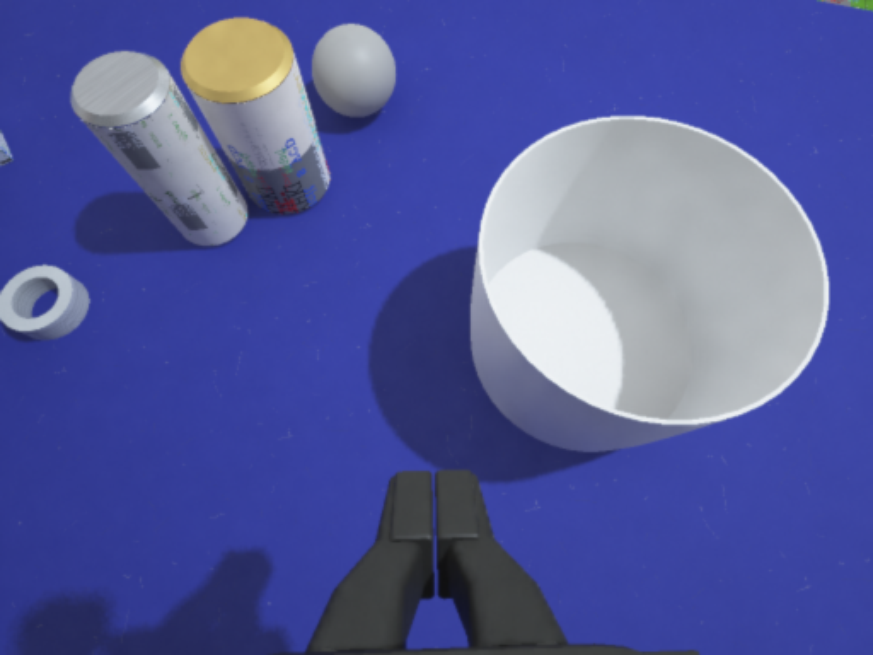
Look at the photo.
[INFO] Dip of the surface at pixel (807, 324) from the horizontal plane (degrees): 90 deg
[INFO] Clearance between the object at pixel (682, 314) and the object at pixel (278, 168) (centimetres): 14.4 cm
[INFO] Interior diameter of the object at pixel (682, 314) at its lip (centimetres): 16.1 cm
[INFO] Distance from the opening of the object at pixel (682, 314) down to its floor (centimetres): 12.3 cm
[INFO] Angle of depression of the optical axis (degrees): 69 deg
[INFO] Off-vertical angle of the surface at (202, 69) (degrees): 90 deg
